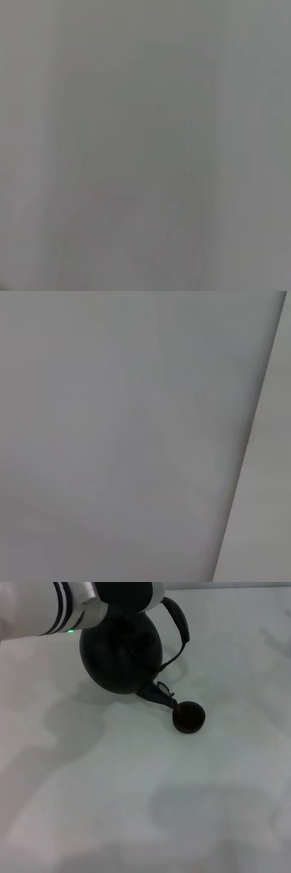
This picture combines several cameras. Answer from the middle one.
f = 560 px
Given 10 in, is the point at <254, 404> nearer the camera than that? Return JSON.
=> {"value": false}
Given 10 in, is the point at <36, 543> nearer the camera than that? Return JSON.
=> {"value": false}
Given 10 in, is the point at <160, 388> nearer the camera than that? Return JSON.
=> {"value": false}
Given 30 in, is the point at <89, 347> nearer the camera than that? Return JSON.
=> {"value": true}
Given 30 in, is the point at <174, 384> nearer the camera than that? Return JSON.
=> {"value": true}
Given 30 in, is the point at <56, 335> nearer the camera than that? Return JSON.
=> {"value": true}
